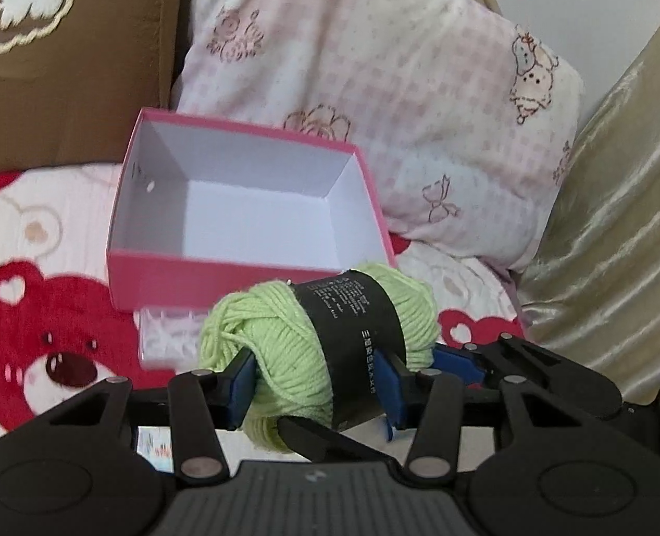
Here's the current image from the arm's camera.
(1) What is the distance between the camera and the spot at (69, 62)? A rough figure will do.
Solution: 33 centimeters.
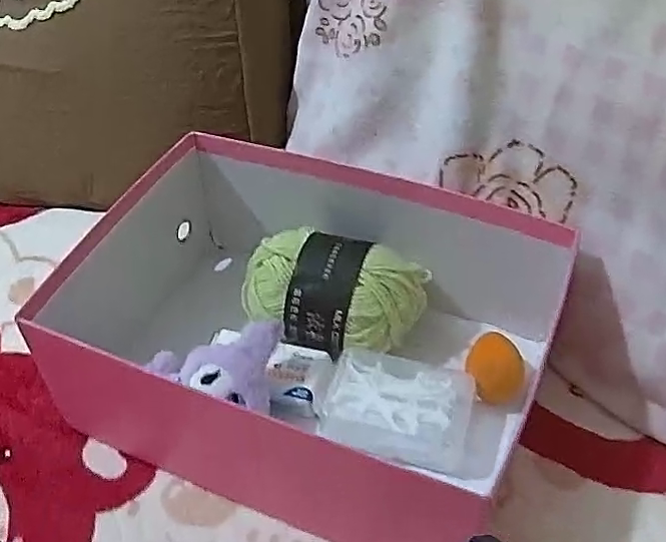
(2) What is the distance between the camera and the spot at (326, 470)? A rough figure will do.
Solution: 36 centimeters.
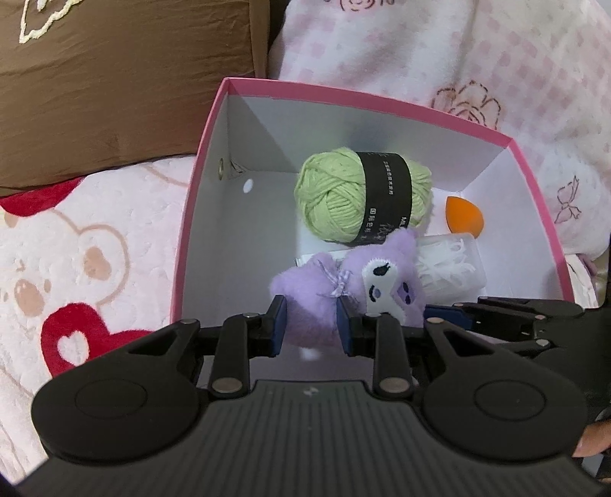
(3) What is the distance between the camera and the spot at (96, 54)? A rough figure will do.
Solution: 15 centimeters.
